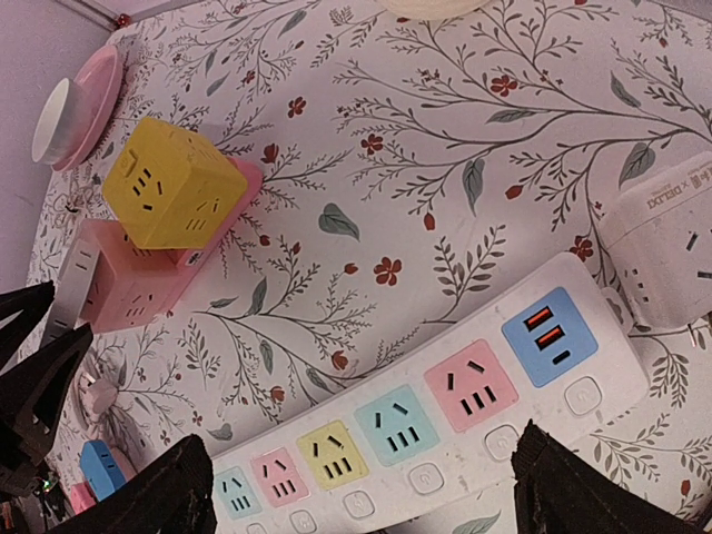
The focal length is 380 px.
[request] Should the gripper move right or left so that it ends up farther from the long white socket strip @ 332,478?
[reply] right
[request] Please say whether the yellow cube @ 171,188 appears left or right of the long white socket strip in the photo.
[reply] left
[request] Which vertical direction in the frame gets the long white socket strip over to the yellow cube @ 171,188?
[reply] up
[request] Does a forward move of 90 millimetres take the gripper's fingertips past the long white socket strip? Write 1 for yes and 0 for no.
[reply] 1
